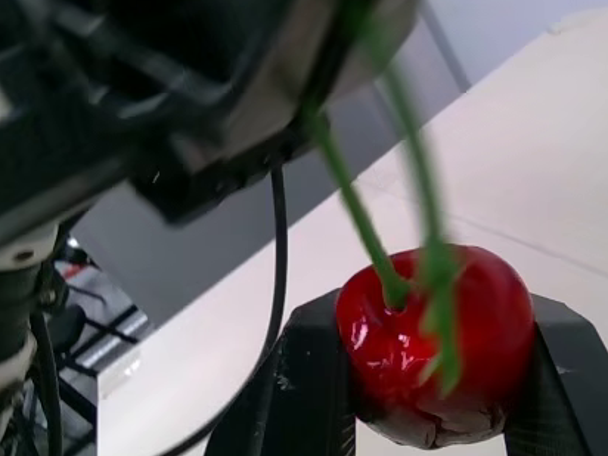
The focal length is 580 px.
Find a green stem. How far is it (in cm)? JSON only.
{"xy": [396, 288], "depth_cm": 7.4}
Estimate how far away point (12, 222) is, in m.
0.089
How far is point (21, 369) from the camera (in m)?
0.214
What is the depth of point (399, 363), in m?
0.069
